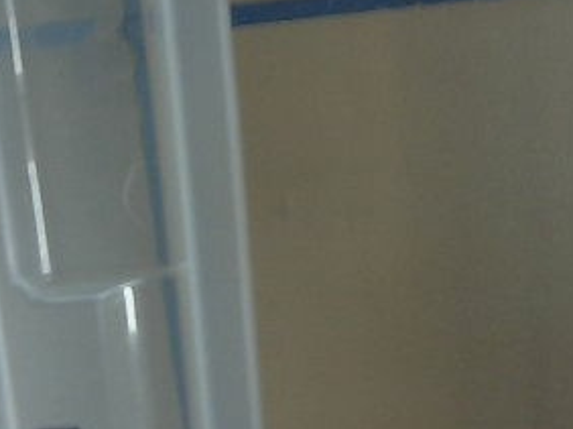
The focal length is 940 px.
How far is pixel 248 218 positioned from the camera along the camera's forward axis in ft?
1.347

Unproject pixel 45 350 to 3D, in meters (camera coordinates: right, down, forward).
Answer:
(-0.106, 0.059, 0.425)

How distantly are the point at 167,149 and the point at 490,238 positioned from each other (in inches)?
5.83

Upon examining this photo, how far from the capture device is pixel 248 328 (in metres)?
0.428

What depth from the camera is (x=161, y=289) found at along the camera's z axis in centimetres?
41.9

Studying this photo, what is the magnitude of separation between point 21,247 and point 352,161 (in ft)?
0.480

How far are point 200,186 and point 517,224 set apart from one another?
14.1 cm

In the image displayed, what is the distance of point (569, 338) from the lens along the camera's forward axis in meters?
0.440

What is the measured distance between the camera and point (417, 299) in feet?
1.406

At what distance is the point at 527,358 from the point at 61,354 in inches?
8.29

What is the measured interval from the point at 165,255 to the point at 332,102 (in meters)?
0.098

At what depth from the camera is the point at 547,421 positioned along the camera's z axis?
45.4cm

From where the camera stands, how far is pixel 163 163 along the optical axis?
1.312ft

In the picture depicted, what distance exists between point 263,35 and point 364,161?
70mm

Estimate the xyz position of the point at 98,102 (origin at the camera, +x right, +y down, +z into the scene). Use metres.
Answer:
(-0.078, -0.046, 0.390)

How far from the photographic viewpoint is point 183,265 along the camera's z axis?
0.416 m

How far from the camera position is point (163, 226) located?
409 millimetres

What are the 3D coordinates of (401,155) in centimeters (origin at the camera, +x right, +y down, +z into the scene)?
(5.0, -2.5, 40.5)
